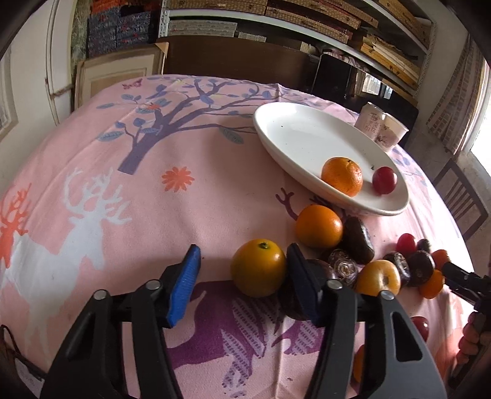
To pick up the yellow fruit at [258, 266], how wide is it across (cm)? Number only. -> 3.3
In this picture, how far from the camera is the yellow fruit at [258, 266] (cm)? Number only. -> 10.1
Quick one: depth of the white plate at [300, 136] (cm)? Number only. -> 27.7
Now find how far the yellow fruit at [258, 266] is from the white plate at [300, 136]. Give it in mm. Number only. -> 240
